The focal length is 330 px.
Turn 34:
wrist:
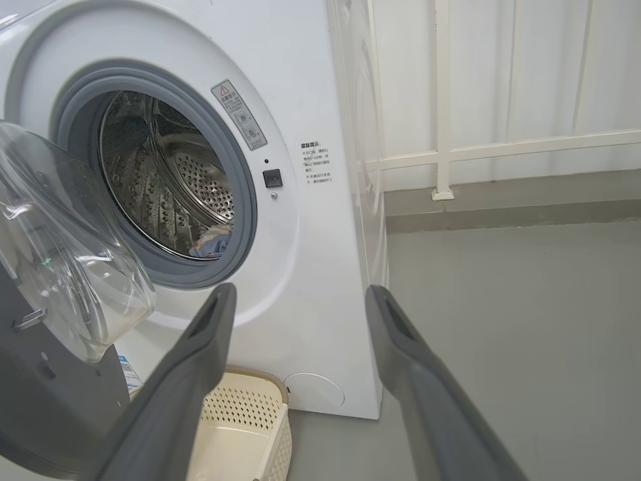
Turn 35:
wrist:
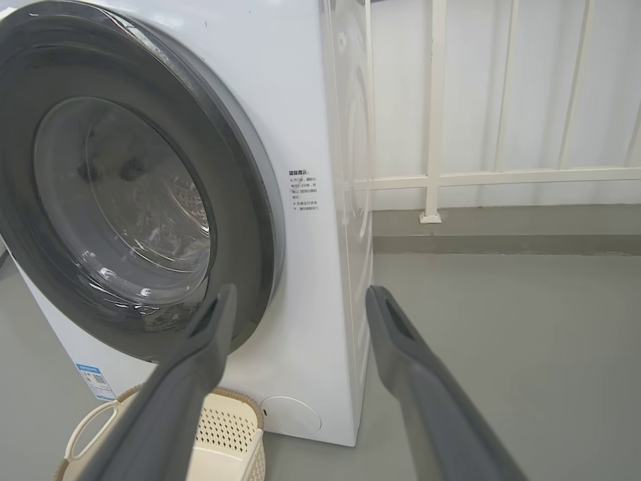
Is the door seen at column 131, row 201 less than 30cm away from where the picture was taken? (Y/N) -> N
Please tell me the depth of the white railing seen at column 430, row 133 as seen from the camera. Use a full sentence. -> In camera coordinates, the white railing seen at column 430, row 133 has a depth of 98cm.
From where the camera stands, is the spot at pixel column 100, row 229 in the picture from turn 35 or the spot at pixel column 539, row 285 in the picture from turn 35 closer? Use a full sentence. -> Of the spot at pixel column 100, row 229 in the picture from turn 35 and the spot at pixel column 539, row 285 in the picture from turn 35, the shallower in depth is the spot at pixel column 100, row 229 in the picture from turn 35.
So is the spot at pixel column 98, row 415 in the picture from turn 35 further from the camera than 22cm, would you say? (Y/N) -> Y
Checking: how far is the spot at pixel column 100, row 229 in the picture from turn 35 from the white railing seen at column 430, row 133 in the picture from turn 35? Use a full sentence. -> Taking depth into account, the spot at pixel column 100, row 229 in the picture from turn 35 and the white railing seen at column 430, row 133 in the picture from turn 35 are 89cm apart.
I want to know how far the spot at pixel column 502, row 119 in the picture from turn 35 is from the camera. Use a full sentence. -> In camera coordinates, the spot at pixel column 502, row 119 in the picture from turn 35 has a depth of 98cm.
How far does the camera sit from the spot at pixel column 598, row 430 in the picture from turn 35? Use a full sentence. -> Along the camera's viewing axis, the spot at pixel column 598, row 430 in the picture from turn 35 is 54cm out.
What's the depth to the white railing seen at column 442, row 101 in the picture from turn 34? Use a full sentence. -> Seen from the camera, the white railing seen at column 442, row 101 in the picture from turn 34 lies at a depth of 95cm.
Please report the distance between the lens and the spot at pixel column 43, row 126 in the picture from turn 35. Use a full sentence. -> The camera sees the spot at pixel column 43, row 126 in the picture from turn 35 at a depth of 38cm.
